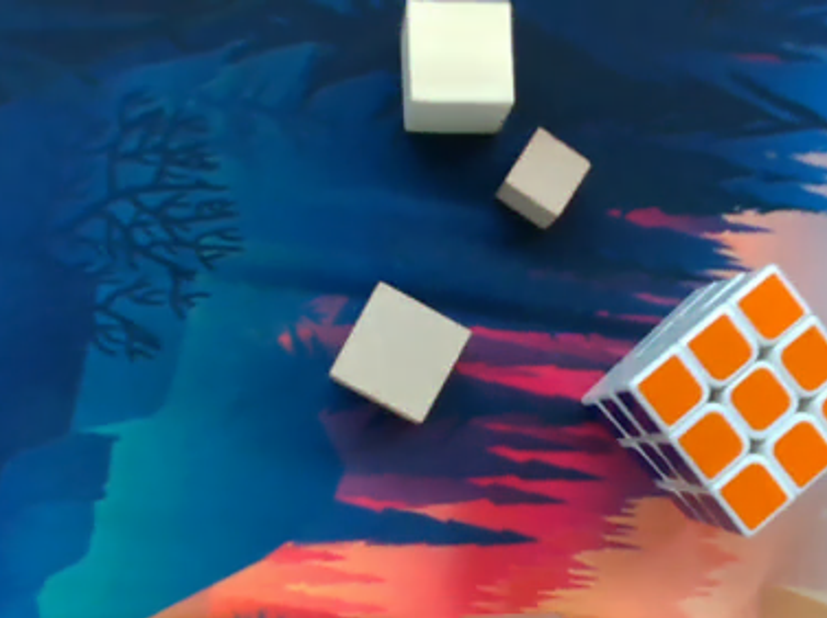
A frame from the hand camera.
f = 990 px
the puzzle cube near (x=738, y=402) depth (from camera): 27 cm
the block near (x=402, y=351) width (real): 3 cm
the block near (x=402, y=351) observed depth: 28 cm
